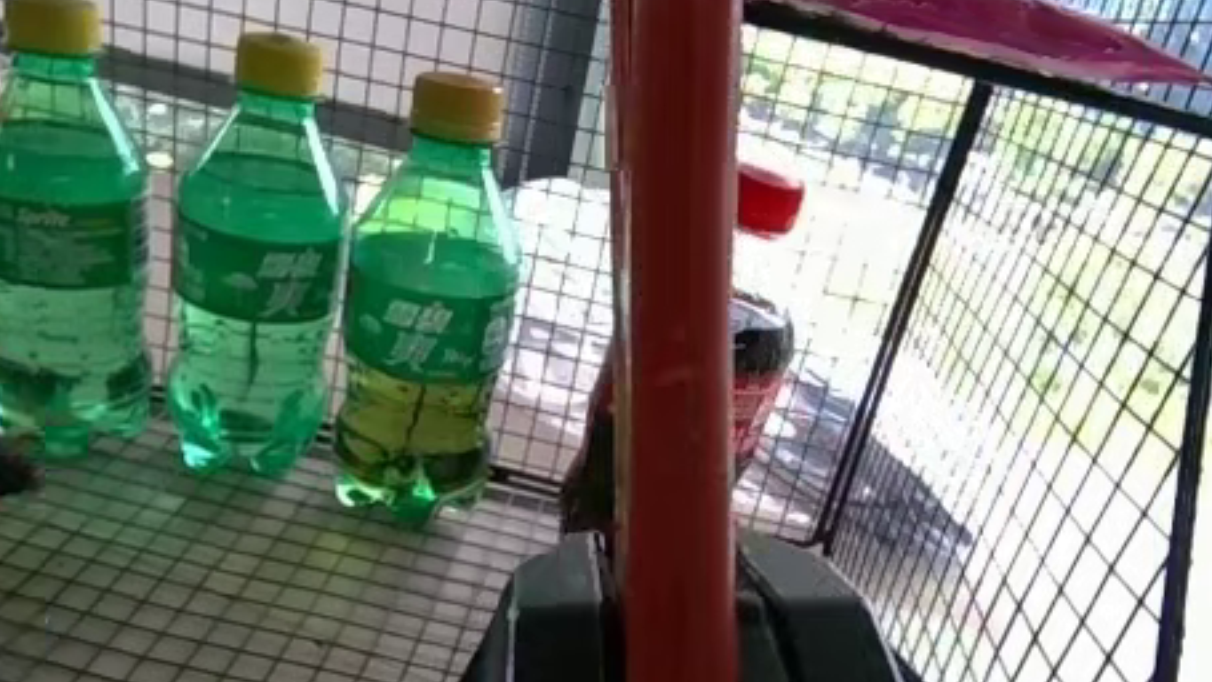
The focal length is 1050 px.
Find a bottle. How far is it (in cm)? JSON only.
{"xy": [257, 203], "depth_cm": 34.7}
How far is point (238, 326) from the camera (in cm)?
35.7
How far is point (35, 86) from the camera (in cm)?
33.3
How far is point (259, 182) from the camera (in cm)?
34.9
